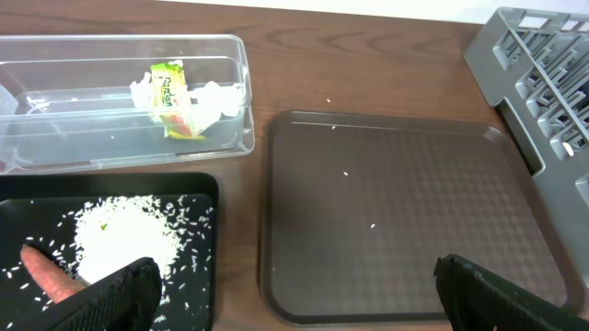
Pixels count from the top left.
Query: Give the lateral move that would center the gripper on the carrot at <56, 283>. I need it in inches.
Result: Left: 9.5 inches.
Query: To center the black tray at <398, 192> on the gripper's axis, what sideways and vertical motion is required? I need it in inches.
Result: Right: 5.7 inches, down: 5.9 inches.
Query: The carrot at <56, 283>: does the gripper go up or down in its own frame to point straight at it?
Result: Down.
